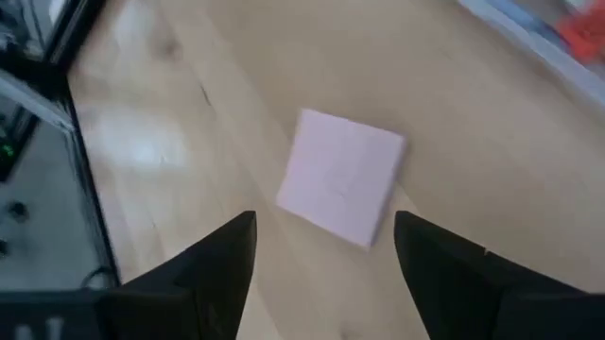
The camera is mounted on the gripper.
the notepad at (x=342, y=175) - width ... 0.078 metres
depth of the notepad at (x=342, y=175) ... 0.204 metres
